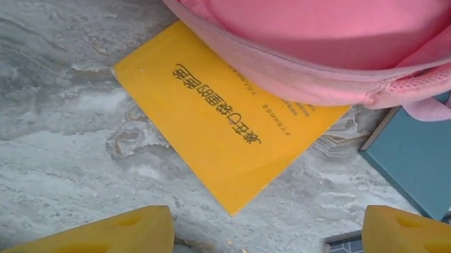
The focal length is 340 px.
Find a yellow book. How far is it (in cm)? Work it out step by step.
Location: (216, 123)
Opposite edges: (167, 28), (291, 162)
Span in pixels = √((291 − 167)² + (162 − 28)²) = 183 px
Real span ≈ 14.2 cm
Distance = focal length × real span / span in pixels = 340 × 14.2 / 183 = 26.4 cm
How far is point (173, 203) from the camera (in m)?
0.255
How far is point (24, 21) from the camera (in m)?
0.250
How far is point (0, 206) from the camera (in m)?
0.230
